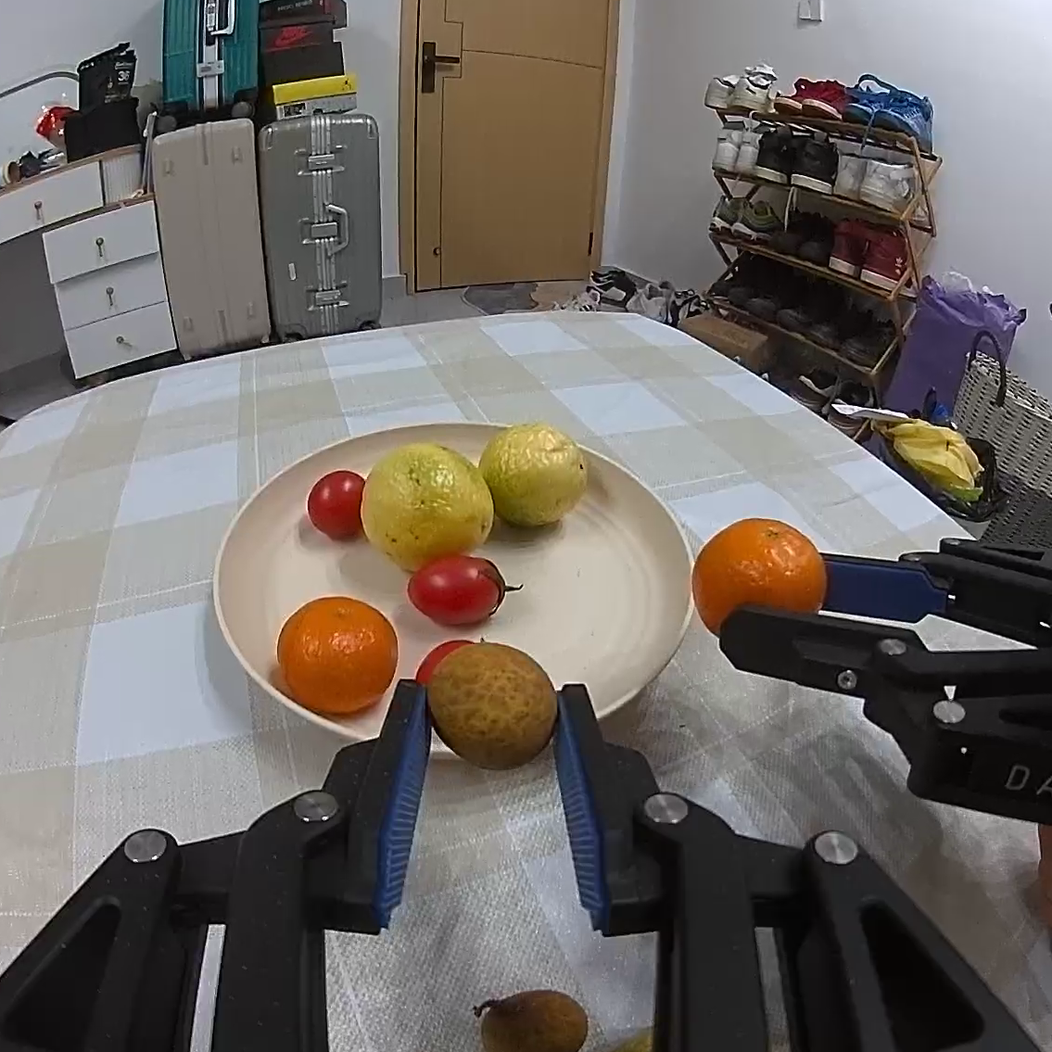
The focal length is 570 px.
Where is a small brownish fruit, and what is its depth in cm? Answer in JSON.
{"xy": [533, 1030], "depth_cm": 12.3}
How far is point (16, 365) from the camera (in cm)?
195.0
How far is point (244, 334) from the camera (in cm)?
194.8
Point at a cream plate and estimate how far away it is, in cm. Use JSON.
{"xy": [600, 611], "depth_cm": 28.9}
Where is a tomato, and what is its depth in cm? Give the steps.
Position in the image: (337, 494)
Edges: (333, 538), (337, 471)
Size in pixels = sqrt((337 - 333)**2 + (538 - 471)**2) = 67 px
True size ~ 3.9 cm
Depth = focal length * true size / size in pixels = 570 * 3.9 / 67 = 33.2 cm
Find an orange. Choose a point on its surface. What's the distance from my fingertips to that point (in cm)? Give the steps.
Where the fingertips would meet: at (490, 700), depth ~ 13.1 cm
Orange: at (337, 644), depth ~ 21.8 cm
Ahead = object depth - fingertip depth = 21.8 - 13.1 = 8.7 cm
Right of the fingertips ~ -6.0 cm
Down from the fingertips ~ 0.2 cm
Total distance = sqrt(ahead**2 + right**2 + down**2) = sqrt(8.7**2 + (-6.0)**2 + 0.2**2) = 10.6 cm
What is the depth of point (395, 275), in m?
2.705
